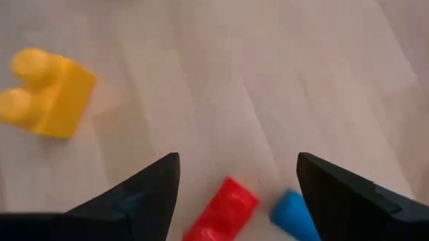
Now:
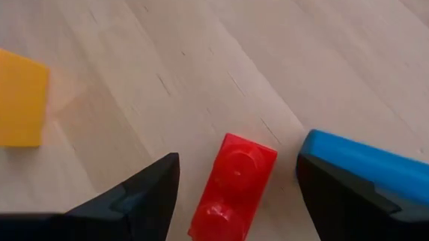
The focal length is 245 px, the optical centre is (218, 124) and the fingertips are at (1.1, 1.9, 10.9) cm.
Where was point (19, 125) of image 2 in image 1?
[64, 121]
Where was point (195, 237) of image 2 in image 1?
out of view
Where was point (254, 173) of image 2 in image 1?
[240, 213]
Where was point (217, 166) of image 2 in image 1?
[214, 201]
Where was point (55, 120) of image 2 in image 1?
[90, 121]
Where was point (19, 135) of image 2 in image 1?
[62, 130]
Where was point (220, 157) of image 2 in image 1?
[218, 195]
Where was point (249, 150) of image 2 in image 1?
[241, 195]
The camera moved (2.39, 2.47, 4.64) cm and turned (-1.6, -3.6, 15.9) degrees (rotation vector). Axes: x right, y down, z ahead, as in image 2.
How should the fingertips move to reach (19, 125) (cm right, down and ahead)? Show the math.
Match in image 1: (64, 121)
Lens distortion: small
With the camera's turn undone = (64, 121) rotated by (1.6, 3.6, -15.9) degrees = (89, 153)
Shift in x = 89 - 19 = 70 px
Pixels from centre = 89 - 218 = -129 px
Depth = (focal length * move right - pixels from centre * move ahead) / shift = (245 * 2.39 - (-129) * 4.64) / 70 = (585.55 - (-598.56)) / 70 = 1184.11 / 70 = 16.9 cm
Right of the camera ≈ -14.0 cm
Down from the camera ≈ 0.1 cm
Offset = (right, down, depth) - fingertips = (-14.0, 0.1, 16.9) - (1.1, 1.9, 10.9) = (-15.1, -1.8, 6.0) cm
Between the fingers? no
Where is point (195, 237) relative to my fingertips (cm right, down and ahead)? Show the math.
Match in image 1: out of view, so can't triangulate
Estimated depth ≈ 12.3 cm
Right of the camera = (x - centre x) * depth / focal length = (195 - 218) * 12.3 / 245 = -1.2 cm
Down from the camera = (y - centre y) * depth / focal length = (237 - 124) * 12.3 / 245 = 5.7 cm
Offset = (right, down, depth) - fingertips = (-1.2, 5.7, 12.3) - (1.1, 1.9, 10.9) = (-2.3, 3.8, 1.4) cm
Between the fingers? no
